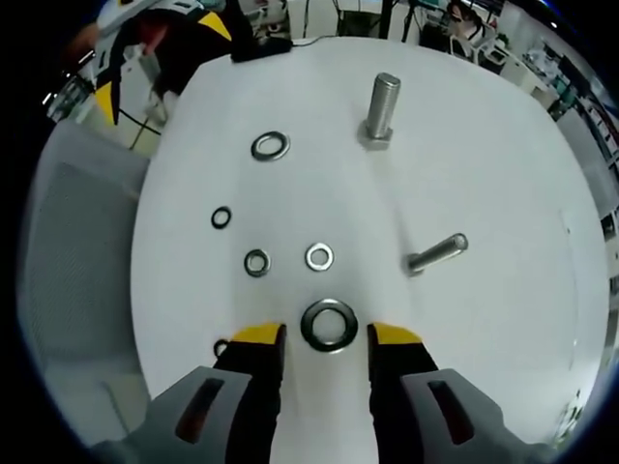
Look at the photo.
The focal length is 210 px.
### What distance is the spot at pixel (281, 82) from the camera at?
205 mm

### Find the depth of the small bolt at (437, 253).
93 mm

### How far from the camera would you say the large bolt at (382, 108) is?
124 mm

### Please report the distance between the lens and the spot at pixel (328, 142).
167 mm

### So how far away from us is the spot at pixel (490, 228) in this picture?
137 mm

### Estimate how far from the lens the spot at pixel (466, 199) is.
147 mm

